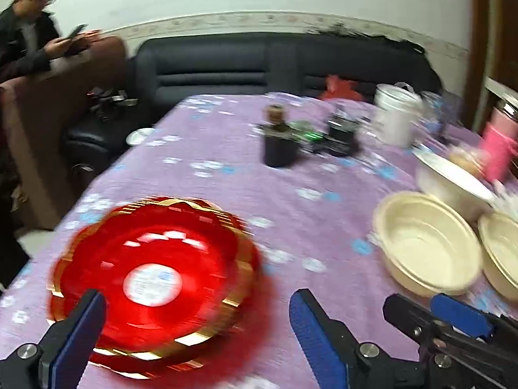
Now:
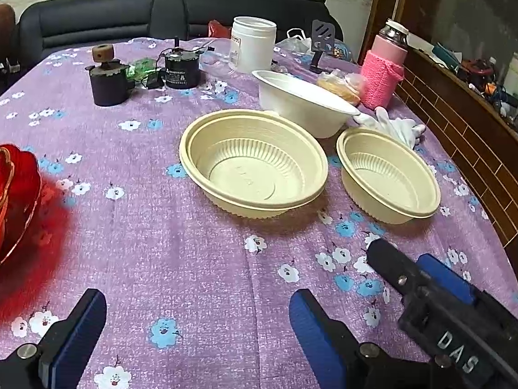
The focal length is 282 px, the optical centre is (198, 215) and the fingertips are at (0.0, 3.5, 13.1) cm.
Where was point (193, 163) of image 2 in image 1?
[385, 245]
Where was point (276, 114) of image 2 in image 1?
[439, 200]
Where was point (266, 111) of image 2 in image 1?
[428, 194]
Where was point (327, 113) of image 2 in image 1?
[476, 201]
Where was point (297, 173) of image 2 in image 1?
[453, 256]
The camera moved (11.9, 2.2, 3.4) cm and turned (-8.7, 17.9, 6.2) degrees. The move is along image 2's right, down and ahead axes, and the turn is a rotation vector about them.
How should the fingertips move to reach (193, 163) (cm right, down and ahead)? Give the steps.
Match in image 1: (385, 245)
Lens distortion: too large to triangulate
Estimated depth: about 27.8 cm
Right of the camera = (x - centre x) * depth / focal length = (193 - 198) * 27.8 / 282 = -0.5 cm
Down from the camera = (y - centre y) * depth / focal length = (163 - 215) * 27.8 / 282 = -5.1 cm
From the fingertips = (right, down, depth) - fingertips = (-0.5, -5.1, 27.8) - (0.0, 3.5, 13.1) = (-0.5, -8.6, 14.7) cm
Would closing now pinch that exact spot? no
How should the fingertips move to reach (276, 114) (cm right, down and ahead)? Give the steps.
Match in image 1: (439, 200)
Lens distortion: too large to triangulate
Estimated depth: about 31.2 cm
Right of the camera: about 9.3 cm
Down from the camera: about -12.1 cm
From the fingertips = (right, down, depth) - fingertips = (9.3, -12.1, 31.2) - (0.0, 3.5, 13.1) = (9.3, -15.6, 18.1) cm
Would closing now pinch that exact spot? no
